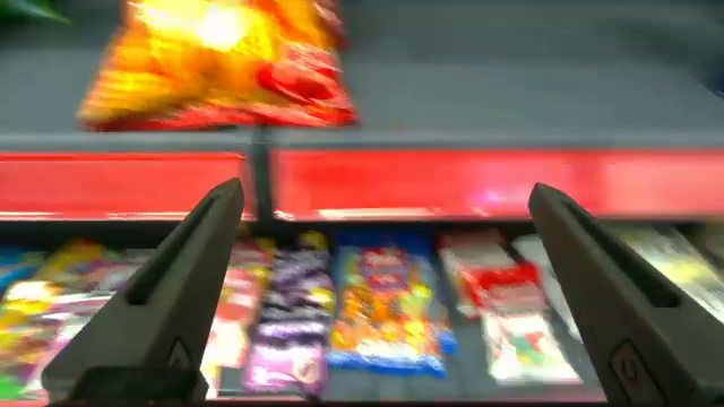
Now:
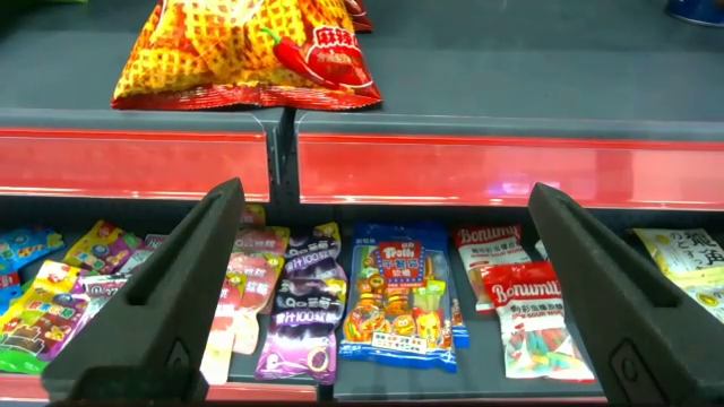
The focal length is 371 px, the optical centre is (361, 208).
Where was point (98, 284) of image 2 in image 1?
[76, 302]
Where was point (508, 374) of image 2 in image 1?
[493, 376]
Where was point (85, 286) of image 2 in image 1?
[61, 305]
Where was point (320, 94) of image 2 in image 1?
[298, 113]
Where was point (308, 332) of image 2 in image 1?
[295, 343]
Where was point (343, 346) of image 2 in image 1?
[330, 354]
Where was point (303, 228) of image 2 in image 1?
[288, 241]
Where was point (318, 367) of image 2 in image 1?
[306, 378]
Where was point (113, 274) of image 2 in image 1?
[94, 291]
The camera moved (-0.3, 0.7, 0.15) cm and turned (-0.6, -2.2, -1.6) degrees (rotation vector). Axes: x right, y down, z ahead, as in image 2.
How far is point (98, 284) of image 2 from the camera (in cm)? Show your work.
In image 1: (76, 302)
Lens distortion: small
Corrected for the turn = (76, 302) rotated by (0.6, 2.2, 1.6) degrees = (96, 288)
Shift in y = 288 - 284 = 4 px, too small to triangulate
Estimated depth: about 55.2 cm
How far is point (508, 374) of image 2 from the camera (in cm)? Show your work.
In image 1: (493, 376)
Lens distortion: small
Corrected for the turn = (493, 376) rotated by (0.6, 2.2, 1.6) degrees = (504, 378)
Shift in x = 504 - 508 = -4 px, too small to triangulate
Estimated depth: about 50.8 cm
